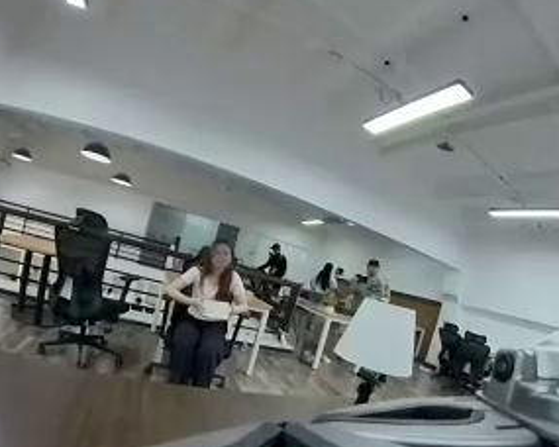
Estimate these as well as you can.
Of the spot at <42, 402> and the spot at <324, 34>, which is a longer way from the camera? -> the spot at <324, 34>
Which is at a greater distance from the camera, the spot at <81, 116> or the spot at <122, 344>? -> the spot at <81, 116>
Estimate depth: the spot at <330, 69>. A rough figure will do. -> 353 cm
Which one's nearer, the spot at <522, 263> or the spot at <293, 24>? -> the spot at <293, 24>
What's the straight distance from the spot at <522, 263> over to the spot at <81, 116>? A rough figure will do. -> 722 cm
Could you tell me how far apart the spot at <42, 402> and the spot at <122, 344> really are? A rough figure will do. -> 238 cm
